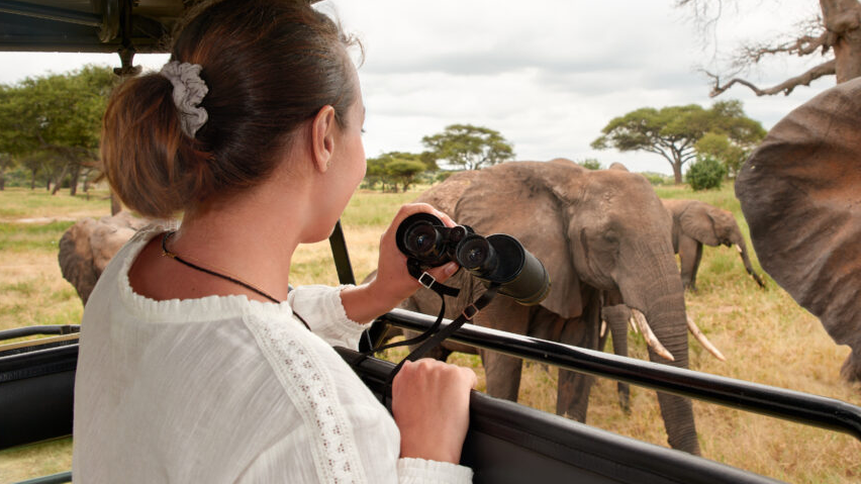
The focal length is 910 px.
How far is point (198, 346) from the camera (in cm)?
81.3
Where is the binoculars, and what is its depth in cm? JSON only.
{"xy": [475, 256], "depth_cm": 103.5}
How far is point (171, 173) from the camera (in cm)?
89.6
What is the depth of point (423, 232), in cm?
111.0
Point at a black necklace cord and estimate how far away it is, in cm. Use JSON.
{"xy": [221, 276], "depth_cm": 87.1}
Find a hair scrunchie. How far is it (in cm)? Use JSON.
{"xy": [186, 94], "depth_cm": 88.6}
